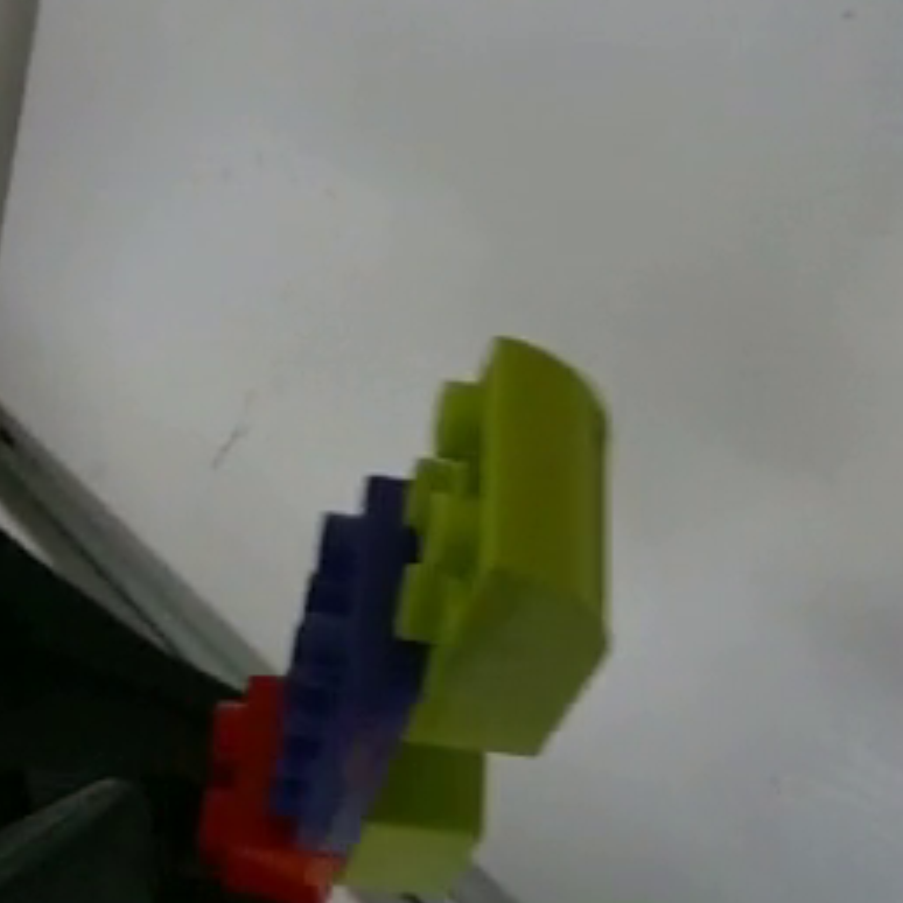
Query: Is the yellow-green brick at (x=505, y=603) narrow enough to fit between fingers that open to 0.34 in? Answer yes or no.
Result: no
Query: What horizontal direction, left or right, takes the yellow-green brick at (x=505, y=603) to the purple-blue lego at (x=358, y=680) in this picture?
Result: left
